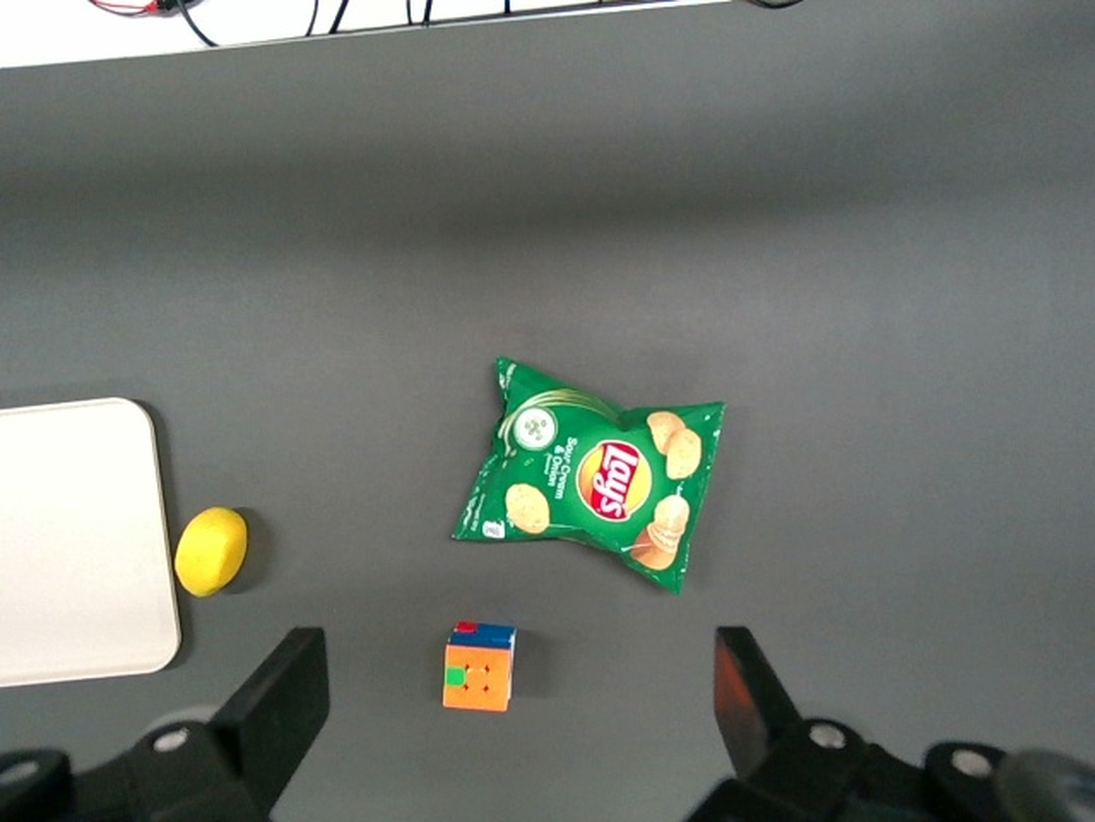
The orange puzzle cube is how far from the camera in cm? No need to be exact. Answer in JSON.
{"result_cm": 56}
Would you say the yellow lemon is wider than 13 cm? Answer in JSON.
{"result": false}
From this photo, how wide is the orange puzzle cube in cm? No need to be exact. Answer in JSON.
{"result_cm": 5}
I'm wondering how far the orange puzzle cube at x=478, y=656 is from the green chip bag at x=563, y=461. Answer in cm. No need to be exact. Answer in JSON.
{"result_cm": 18}
